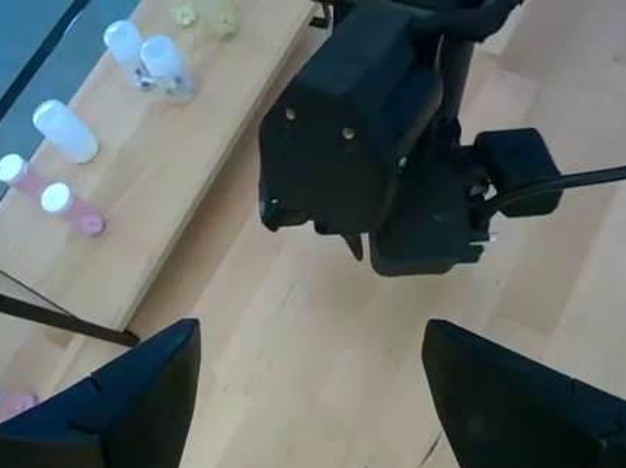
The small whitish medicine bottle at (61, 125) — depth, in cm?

43.2

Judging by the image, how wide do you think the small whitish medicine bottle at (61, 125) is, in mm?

33

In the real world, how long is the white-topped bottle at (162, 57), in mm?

65

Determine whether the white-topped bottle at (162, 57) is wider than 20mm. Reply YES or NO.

YES

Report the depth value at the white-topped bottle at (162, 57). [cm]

42.2

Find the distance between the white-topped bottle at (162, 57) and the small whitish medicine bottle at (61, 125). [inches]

4.4

